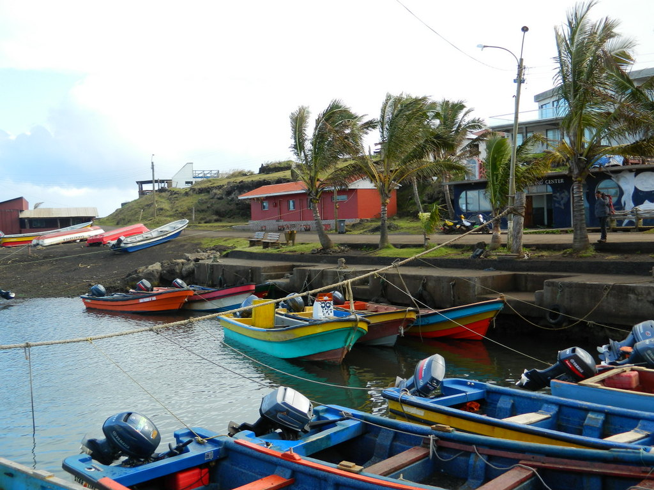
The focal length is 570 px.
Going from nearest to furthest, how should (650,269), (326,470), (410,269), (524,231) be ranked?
(326,470)
(650,269)
(410,269)
(524,231)

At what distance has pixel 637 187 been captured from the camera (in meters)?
25.8

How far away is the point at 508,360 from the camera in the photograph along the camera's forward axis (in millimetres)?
13930

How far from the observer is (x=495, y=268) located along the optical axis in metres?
18.7

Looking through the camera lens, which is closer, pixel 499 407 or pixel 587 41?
pixel 499 407

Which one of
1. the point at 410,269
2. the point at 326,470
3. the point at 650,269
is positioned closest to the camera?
the point at 326,470

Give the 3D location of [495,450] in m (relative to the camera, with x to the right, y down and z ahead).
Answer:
(1.72, 2.10, 5.80)

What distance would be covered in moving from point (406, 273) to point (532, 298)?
177 inches

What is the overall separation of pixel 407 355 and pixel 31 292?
24293 millimetres

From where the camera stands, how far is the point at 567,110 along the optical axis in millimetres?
17234

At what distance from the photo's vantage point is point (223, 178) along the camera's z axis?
74.4 metres

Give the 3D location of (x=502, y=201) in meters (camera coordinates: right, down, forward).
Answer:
(6.33, -1.58, 20.45)

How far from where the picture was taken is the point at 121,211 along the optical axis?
2891 inches

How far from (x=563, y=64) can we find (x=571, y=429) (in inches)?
505

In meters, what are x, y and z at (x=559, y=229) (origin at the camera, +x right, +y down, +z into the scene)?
(10.75, -0.72, 26.31)

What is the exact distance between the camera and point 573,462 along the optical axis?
5258mm

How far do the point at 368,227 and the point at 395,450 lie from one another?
2981 centimetres

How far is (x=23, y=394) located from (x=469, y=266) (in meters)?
13.7

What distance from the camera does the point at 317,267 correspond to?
2403 centimetres

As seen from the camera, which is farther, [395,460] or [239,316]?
[239,316]

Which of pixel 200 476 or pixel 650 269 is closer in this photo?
pixel 200 476

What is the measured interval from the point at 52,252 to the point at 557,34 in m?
36.2

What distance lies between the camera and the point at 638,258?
640 inches
